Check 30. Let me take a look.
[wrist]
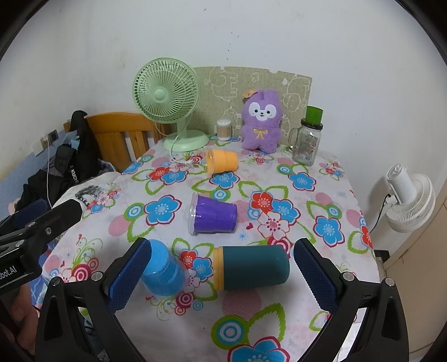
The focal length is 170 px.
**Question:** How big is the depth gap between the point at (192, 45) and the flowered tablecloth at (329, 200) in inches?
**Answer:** 3.1 inches

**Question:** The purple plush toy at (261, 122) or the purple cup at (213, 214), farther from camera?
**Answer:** the purple plush toy

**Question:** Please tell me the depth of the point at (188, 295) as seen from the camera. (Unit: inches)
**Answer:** 8.8 inches

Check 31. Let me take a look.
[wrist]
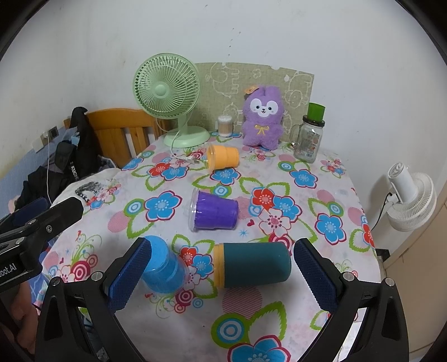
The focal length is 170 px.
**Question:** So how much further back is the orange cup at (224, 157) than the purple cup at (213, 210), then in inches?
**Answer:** 5.7 inches

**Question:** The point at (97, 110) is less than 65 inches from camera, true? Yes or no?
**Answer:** yes

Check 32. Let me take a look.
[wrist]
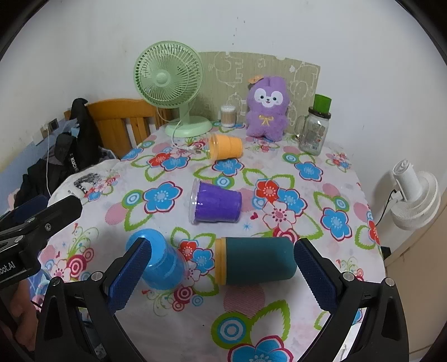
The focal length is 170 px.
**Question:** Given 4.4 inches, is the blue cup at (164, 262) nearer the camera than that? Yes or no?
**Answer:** no

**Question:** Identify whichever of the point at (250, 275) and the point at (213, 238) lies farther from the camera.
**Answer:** the point at (213, 238)

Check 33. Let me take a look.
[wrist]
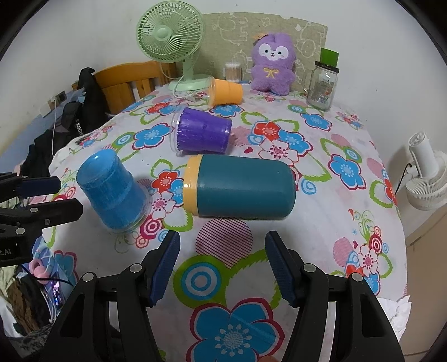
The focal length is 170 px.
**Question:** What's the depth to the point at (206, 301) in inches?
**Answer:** 5.3 inches

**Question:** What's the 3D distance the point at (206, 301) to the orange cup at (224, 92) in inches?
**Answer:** 15.2 inches

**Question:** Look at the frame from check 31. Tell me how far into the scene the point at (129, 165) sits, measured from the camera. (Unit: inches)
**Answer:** 19.4 inches

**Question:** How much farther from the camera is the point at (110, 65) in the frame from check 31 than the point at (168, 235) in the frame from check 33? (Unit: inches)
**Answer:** 17.2 inches

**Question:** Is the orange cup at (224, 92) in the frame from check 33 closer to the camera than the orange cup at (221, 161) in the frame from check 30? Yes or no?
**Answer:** yes

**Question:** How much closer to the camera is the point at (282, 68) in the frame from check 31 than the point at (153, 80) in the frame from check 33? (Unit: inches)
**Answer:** 7.2 inches

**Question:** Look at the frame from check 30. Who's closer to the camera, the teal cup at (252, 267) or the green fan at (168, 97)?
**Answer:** the teal cup

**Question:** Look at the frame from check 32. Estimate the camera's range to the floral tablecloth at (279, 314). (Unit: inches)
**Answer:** 7.1 inches

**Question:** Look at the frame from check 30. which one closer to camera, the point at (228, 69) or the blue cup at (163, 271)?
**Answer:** the blue cup at (163, 271)

